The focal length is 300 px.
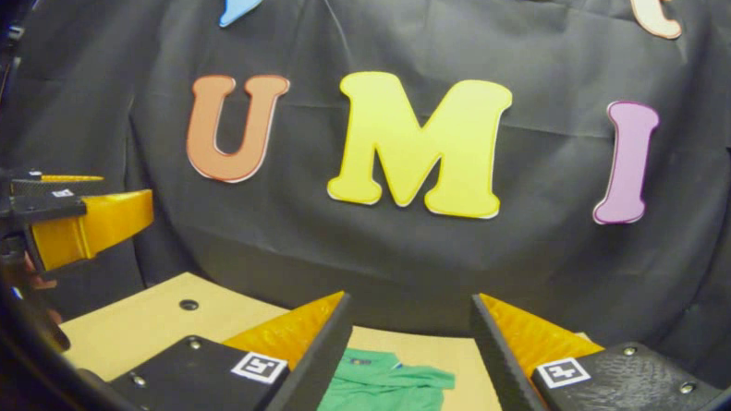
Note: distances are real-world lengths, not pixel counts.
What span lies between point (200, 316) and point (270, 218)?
0.348 m

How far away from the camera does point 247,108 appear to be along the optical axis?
652mm

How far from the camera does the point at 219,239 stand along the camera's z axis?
71.3 centimetres

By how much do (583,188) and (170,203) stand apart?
105.6cm

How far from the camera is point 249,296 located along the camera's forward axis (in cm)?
74.2

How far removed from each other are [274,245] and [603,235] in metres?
0.746

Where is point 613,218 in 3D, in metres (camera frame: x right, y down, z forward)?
(0.521, 0.054, 0.469)

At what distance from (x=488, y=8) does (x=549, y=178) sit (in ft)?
1.591

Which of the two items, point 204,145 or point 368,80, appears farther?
point 204,145

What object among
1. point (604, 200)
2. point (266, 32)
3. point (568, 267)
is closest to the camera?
point (604, 200)

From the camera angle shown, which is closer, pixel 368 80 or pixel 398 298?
pixel 368 80

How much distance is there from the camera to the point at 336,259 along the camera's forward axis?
65.3 cm

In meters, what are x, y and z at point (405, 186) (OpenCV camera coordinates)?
(0.079, -0.044, 0.587)

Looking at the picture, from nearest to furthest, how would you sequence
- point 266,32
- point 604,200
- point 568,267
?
point 604,200, point 568,267, point 266,32

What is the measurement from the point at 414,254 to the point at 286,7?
2.552 ft

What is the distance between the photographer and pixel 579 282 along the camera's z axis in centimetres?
52.5

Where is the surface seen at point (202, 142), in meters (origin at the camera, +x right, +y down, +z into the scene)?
(-0.442, -0.168, 0.688)

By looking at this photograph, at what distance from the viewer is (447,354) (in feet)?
1.876

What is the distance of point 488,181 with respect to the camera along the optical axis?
54.1 centimetres

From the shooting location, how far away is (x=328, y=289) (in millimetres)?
677

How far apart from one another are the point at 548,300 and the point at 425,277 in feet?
0.986

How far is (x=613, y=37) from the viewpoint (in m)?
0.420

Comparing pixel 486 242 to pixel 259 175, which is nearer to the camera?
pixel 486 242
